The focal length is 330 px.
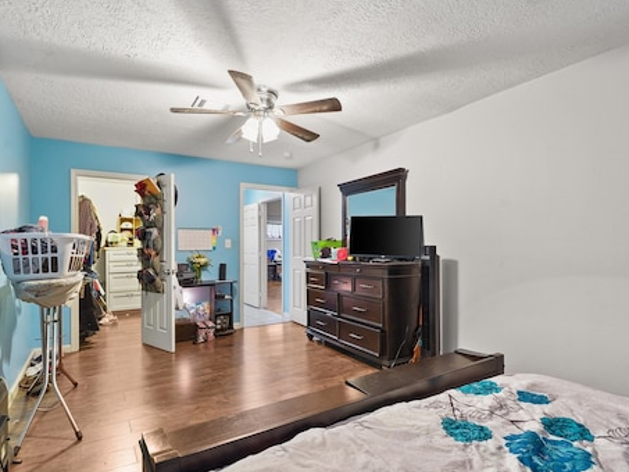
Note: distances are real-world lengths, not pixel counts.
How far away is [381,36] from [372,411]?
2.08 meters

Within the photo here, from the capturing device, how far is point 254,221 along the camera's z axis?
6543 millimetres

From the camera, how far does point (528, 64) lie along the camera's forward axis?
2.44 meters

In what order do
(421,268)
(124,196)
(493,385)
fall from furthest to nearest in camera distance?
(124,196) → (421,268) → (493,385)

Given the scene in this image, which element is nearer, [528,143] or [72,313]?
[528,143]

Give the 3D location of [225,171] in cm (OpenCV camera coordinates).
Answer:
(-131, -94, 498)

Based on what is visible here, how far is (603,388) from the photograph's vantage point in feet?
7.10

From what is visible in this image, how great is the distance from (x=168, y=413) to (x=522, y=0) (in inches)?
131

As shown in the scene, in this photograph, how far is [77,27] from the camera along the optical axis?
199 centimetres

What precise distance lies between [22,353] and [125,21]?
10.1 ft

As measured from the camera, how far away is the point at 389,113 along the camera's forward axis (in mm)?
3306

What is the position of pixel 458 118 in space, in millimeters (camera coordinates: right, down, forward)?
(1361, -1094, 3200)

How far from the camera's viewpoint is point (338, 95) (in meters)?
2.92

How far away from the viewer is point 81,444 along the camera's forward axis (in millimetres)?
1947

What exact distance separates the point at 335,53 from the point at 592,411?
7.58 feet

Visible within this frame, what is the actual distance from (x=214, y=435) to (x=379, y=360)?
8.30ft

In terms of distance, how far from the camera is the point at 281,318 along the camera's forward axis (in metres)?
5.48

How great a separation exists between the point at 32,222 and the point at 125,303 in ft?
8.84

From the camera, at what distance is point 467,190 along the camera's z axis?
3.13 m

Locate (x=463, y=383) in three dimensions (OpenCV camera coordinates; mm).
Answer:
(681, 682, 1489)

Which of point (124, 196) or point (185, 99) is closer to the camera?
point (185, 99)

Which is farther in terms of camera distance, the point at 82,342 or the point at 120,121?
the point at 82,342

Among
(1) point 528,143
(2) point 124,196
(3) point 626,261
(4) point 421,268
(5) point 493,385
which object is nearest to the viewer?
(5) point 493,385
